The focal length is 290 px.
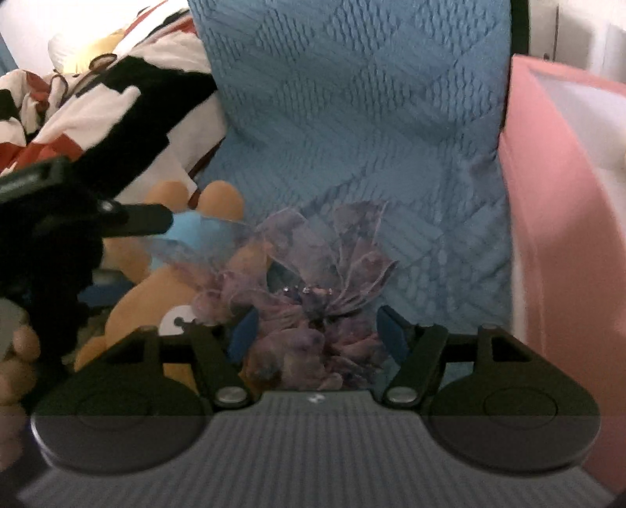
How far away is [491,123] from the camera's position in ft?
0.747

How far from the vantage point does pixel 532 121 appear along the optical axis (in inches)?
6.19

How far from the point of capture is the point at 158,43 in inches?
12.00

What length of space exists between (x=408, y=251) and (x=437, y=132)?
5.41 inches

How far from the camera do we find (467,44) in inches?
7.30

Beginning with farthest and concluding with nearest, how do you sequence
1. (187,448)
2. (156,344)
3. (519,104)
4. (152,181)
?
1. (152,181)
2. (519,104)
3. (156,344)
4. (187,448)

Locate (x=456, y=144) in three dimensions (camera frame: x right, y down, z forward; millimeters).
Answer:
(141, -98, 260)

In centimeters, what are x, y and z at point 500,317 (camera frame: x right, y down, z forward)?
(12.5, 5.3, 16.6)

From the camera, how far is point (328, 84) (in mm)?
259

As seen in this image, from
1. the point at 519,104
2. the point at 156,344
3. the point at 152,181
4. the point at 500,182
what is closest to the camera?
the point at 156,344

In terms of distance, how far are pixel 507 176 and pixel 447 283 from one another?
0.127 metres

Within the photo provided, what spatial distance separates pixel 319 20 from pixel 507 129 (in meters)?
0.203

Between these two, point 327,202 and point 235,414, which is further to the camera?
point 327,202

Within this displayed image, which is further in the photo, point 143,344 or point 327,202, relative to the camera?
point 327,202

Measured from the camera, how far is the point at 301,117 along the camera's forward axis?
29.0cm

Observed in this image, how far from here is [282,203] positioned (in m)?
0.275

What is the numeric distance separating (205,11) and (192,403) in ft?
1.188

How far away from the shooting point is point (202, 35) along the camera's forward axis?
263 millimetres

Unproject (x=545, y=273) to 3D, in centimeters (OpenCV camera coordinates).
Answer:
(13.9, 2.0, 13.8)

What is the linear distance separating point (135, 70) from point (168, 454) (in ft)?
1.364

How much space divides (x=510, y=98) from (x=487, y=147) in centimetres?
6.0

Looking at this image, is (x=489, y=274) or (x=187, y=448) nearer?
(x=187, y=448)

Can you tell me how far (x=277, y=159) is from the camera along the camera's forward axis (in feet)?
1.051
